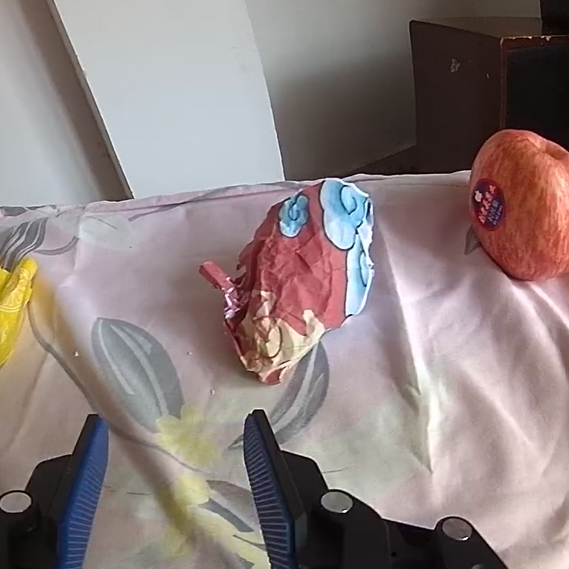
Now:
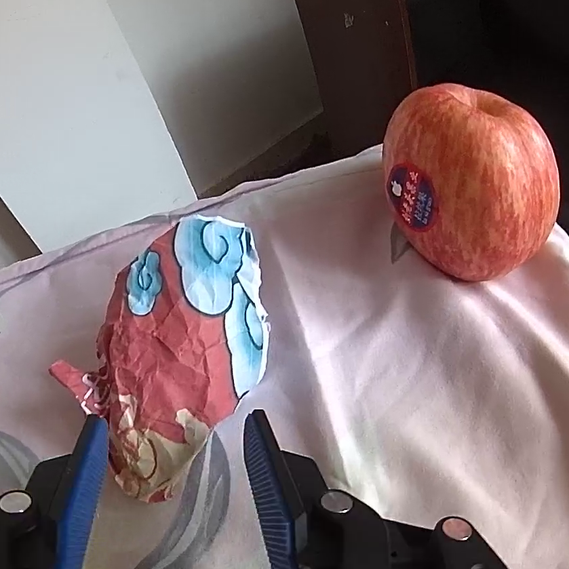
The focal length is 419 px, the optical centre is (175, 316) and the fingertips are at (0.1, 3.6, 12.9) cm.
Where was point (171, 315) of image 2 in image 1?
[312, 241]
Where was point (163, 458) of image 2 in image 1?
[287, 343]
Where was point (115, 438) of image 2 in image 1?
[249, 326]
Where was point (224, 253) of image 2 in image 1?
[353, 210]
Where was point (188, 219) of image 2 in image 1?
[332, 179]
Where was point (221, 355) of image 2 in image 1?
[341, 278]
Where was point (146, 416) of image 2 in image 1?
[280, 309]
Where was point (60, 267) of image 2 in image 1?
[197, 205]
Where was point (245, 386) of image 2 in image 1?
[351, 310]
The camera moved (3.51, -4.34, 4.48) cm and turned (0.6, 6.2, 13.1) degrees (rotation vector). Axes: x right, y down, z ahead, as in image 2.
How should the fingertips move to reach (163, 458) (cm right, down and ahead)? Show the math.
Same point in image 1: (287, 343)
Lens distortion: small
Without the rotation = (287, 343) rotated by (-0.6, -6.2, -13.1) degrees = (244, 326)
Parallax in y = 326 - 458 = -132 px
Pixels from centre = 326 - 316 = 10 px
Depth = (focal length × move down - pixels from centre × move ahead) / parallax = (419 × (-4.34) - 10 × 4.48) / (-132) = (-1818.46 - 44.8) / (-132) = -1863.26 / (-132) = 14.1 cm
Right of the camera ≈ -0.4 cm
Down from the camera ≈ 5.0 cm
From the fingertips = (right, down, depth) - fingertips = (-0.4, 5.0, 14.1) - (0.1, 3.6, 12.9) = (-0.5, 1.4, 1.2) cm
Would closing now pinch that exact spot? maybe
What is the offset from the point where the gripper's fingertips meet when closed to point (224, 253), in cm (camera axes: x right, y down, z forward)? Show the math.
Same point in image 1: (353, 210)
Lens distortion: too large to triangulate
Depth ≈ 15.1 cm
Right of the camera = (x - centre x) × depth / focal length = (224 - 175) × 15.1 / 419 = 1.8 cm
Down from the camera = (y - centre y) × depth / focal length = (253 - 316) × 15.1 / 419 = -2.3 cm
From the fingertips = (right, down, depth) - fingertips = (1.8, -2.3, 15.1) - (0.1, 3.6, 12.9) = (1.7, -5.9, 2.2) cm
Would closing now pinch that exact spot? no
